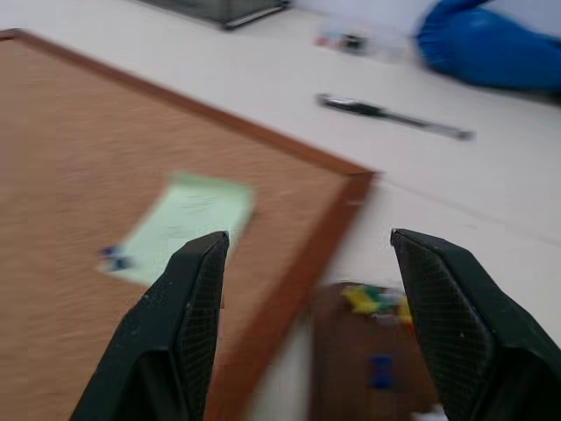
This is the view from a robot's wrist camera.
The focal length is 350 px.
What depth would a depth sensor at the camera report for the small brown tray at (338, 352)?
Around 14.1cm
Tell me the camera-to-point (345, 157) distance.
Around 27.0cm
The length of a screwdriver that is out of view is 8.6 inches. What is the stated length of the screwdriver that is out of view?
8.6 inches
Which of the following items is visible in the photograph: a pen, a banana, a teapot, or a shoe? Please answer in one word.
Pen
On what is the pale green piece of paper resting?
On the brown framed board
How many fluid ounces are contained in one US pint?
One US pint contains 16 US fluid ounces.
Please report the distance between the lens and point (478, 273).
Around 7.2cm
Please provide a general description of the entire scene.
A brown board with a darker wooden frame lies on a white surface, with a pale green piece of paper on it. Beyond it are a pen and a bright blue object, while a small brown container holding colourful items sits to the right of the board. Two black gripper fingers extend into the view from the bottom of the image.
